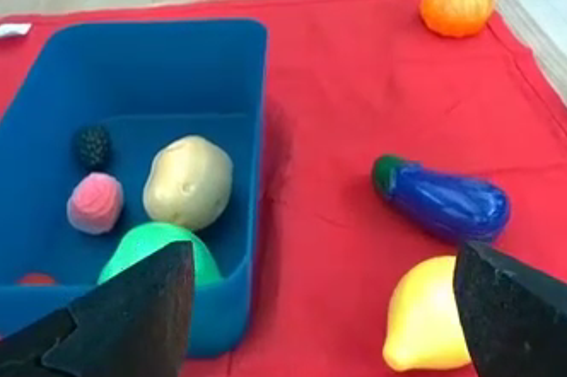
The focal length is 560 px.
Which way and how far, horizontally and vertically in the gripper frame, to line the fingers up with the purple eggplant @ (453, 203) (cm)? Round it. right: 7 and down: 5
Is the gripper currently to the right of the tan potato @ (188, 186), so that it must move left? yes
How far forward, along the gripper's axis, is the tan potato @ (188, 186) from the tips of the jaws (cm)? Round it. 16
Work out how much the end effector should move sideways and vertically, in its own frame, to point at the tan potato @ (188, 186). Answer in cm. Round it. left: 5 and down: 4
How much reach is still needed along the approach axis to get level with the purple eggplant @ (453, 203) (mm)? 150
